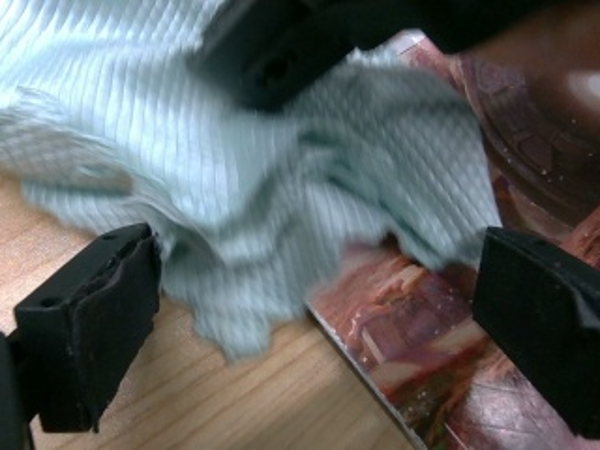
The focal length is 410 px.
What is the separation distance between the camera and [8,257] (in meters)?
0.098

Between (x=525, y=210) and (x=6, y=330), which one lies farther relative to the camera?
(x=525, y=210)

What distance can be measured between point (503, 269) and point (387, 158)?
0.115 ft

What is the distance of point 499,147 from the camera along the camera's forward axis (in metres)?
0.121

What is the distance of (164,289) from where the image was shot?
9.1 centimetres

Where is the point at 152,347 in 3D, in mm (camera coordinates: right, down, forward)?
(-35, 29, 94)

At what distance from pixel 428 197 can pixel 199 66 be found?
0.195ft

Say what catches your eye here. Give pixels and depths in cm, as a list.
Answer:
- cloth (235, 169): 9.2 cm
- magazine (554, 160): 12.2 cm

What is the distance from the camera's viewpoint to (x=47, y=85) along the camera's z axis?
0.089 meters

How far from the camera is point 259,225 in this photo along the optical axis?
3.60 inches

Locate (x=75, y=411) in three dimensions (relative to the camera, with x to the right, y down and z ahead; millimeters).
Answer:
(-35, 29, 60)

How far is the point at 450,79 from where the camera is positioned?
12.9 cm

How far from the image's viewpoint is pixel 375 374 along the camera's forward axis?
0.305 feet

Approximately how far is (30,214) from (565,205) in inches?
5.70

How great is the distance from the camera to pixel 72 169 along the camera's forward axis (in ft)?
0.287

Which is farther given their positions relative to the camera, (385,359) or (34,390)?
(385,359)
